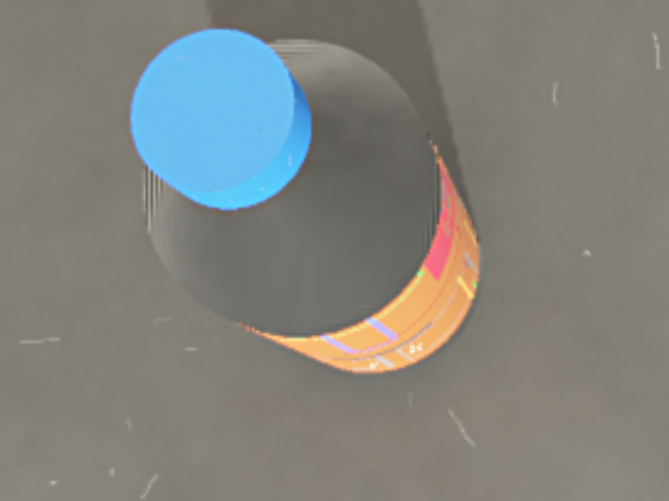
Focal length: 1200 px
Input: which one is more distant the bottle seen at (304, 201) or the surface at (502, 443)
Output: The surface at (502, 443), it's more distant.
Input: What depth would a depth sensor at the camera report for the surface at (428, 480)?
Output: About 361mm from the camera.
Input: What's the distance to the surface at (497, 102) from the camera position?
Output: Its depth is about 378mm.
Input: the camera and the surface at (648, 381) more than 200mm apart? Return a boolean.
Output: True
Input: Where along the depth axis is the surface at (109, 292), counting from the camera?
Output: 393mm, roughly.
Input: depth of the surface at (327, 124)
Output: Estimated at 232mm.
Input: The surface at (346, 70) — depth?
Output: Maybe 251mm.
